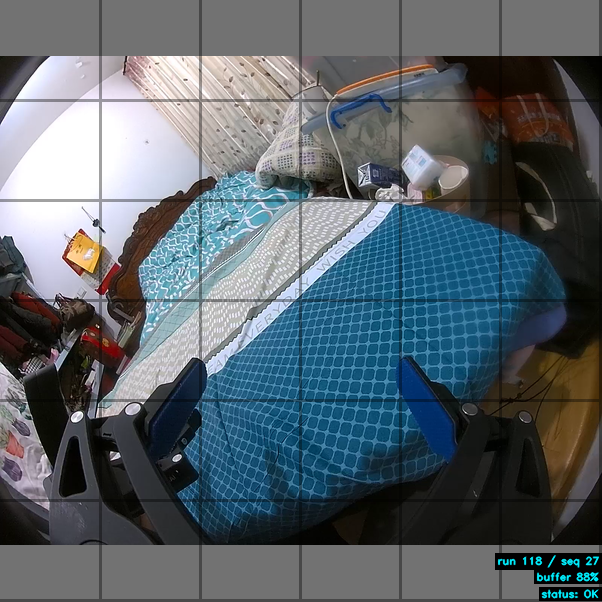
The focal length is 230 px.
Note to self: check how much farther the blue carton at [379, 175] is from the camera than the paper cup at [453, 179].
9.7 centimetres
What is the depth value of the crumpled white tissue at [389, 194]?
37.0 centimetres
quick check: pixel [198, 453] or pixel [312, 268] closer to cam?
pixel [198, 453]
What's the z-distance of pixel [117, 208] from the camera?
170.7 centimetres
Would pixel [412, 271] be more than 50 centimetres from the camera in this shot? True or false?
false
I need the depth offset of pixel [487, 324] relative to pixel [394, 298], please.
-8.1 centimetres
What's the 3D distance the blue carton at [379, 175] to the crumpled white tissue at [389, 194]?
5.6 centimetres
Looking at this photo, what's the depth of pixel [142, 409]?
6.5 centimetres
